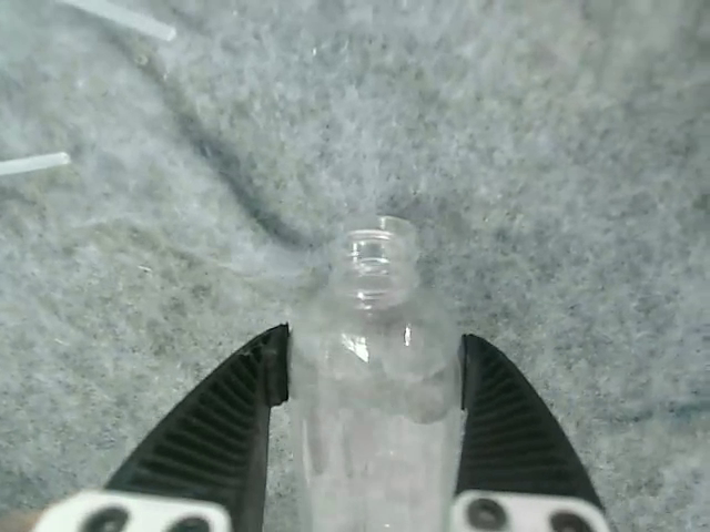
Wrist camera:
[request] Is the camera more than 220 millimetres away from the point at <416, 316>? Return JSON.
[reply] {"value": false}
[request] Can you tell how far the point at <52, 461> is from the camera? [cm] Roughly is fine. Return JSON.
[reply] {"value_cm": 17}
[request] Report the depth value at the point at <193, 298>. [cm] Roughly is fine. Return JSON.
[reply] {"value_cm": 14}
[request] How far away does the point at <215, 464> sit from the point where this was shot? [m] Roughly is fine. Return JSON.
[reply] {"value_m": 0.09}
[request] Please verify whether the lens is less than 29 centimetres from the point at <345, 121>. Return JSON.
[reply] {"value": true}
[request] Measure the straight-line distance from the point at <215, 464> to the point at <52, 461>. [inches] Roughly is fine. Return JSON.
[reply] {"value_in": 5}
